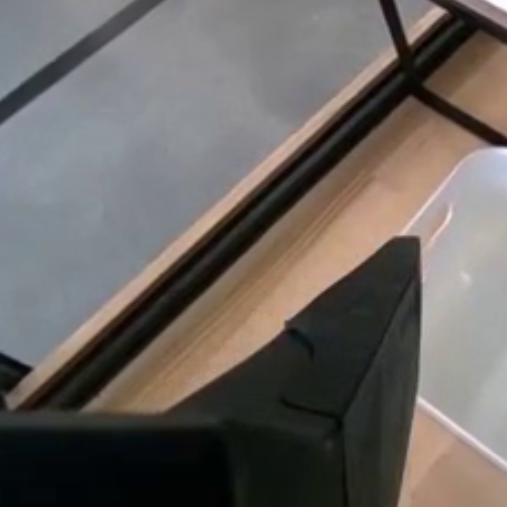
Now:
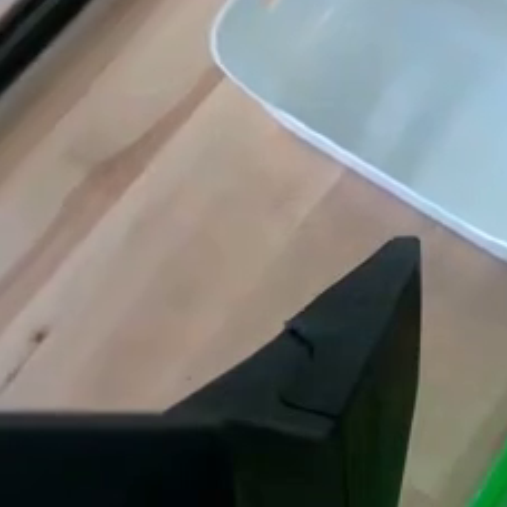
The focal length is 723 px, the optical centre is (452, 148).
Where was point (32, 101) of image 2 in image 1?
[175, 350]
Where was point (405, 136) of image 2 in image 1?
out of view
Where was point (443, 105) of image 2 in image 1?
out of view
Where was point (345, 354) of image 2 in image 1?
on the gripper
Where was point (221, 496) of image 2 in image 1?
on the gripper
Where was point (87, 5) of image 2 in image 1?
[234, 264]
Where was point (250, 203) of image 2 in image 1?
hidden
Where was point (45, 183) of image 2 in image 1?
hidden
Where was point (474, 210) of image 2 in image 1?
out of view
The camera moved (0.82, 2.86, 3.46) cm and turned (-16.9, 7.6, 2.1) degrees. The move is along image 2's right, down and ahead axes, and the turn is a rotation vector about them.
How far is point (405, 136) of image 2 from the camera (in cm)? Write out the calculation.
Same point in image 1: out of view, so can't triangulate
Estimated depth ≈ 39.7 cm
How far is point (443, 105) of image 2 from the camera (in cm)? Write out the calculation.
Same point in image 1: out of view, so can't triangulate
Estimated depth ≈ 40.2 cm
